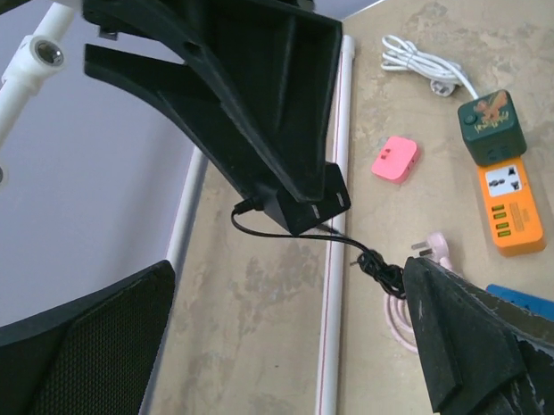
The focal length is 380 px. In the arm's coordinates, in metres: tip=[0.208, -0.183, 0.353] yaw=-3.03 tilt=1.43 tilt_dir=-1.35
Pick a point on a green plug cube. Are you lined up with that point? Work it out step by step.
Green plug cube: at (489, 122)
Spot straight below the gripper: (506, 372)
Error right in the image ≈ 0.060 m (measured parallel to the ground, though from here the point appears left of the landing spot)
Error up in the image ≈ 0.232 m
Image right, in the arm's axes = (cos(yaw), sin(yaw)) = (cos(-3.03), sin(-3.03)) = (-0.994, -0.111)
Image up, in the arm's axes = (-sin(yaw), cos(yaw)) = (0.111, -0.994)
Move = error right * image right + error up * image up = 0.060 * (-0.994, -0.111) + 0.232 * (0.111, -0.994) = (-0.034, -0.237) m
Target = tip + move = (0.208, -0.183) + (-0.034, -0.237) = (0.174, -0.420) m
Length of the move = sqrt((-0.034)^2 + (-0.237)^2) = 0.239 m
Lined up (within 0.02 m)? 0.239 >= 0.02, so no
